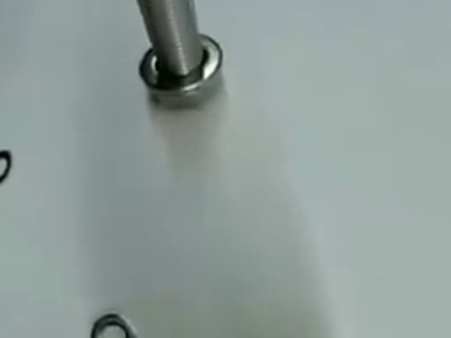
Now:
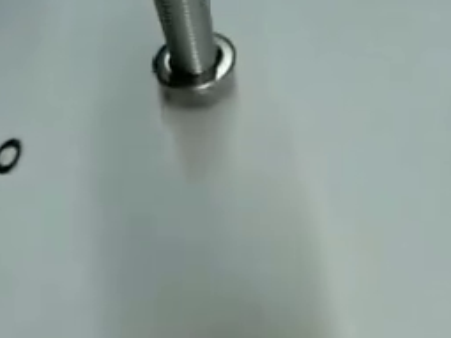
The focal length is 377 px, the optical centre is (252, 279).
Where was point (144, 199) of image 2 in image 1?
[135, 203]
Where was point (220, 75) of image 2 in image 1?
[207, 75]
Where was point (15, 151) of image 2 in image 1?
[5, 162]
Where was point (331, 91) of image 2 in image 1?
[319, 88]
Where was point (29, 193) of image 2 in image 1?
[20, 204]
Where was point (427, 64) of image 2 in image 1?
[413, 58]
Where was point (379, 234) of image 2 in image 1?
[373, 229]
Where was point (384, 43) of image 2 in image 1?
[370, 38]
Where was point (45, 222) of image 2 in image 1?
[37, 231]
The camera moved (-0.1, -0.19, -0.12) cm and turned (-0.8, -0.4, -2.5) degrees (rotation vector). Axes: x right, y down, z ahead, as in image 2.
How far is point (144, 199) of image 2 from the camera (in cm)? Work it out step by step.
In image 1: (135, 203)
Lens distortion: too large to triangulate
Estimated depth ≈ 14.8 cm
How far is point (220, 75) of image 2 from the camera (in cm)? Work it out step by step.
In image 1: (207, 75)
Lens distortion: too large to triangulate
Estimated depth ≈ 13.9 cm
